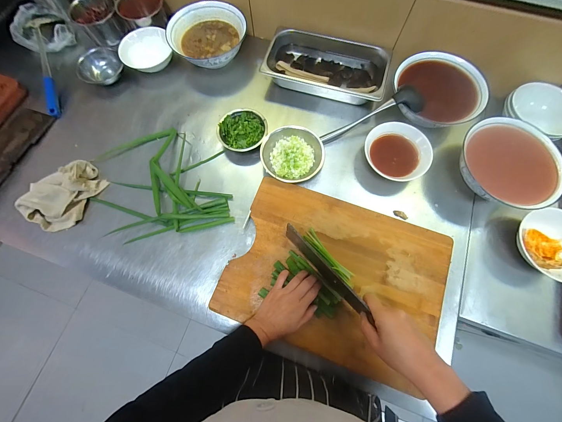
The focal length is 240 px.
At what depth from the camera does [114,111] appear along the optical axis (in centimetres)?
66.2

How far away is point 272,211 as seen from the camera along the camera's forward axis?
0.544 metres

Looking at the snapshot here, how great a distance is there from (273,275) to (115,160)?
1.661ft

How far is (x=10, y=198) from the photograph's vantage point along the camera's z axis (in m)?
0.612

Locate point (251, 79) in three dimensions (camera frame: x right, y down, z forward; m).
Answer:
(-0.090, -0.402, 0.722)

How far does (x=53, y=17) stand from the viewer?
724mm

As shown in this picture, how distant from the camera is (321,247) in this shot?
51.2 cm

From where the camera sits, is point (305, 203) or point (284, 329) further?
point (305, 203)

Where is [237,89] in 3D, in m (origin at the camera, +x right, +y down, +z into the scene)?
(-0.128, -0.362, 0.702)

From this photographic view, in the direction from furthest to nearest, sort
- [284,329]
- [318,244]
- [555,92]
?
1. [555,92]
2. [318,244]
3. [284,329]

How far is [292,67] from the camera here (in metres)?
0.665

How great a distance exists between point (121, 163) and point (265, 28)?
22.27 inches

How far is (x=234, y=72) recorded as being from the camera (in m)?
0.724

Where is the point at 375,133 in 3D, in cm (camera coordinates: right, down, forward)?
(22.6, -18.4, 56.1)

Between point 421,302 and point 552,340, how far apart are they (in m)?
0.288

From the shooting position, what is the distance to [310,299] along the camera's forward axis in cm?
45.0

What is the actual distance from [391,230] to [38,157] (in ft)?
3.018

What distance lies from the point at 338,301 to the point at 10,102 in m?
1.030

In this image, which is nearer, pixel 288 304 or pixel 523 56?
pixel 288 304

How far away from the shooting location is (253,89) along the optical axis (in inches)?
27.92

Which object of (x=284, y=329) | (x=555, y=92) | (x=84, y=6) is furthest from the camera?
(x=84, y=6)

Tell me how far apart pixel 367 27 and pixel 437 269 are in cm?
64.5

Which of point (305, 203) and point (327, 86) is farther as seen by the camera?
point (327, 86)
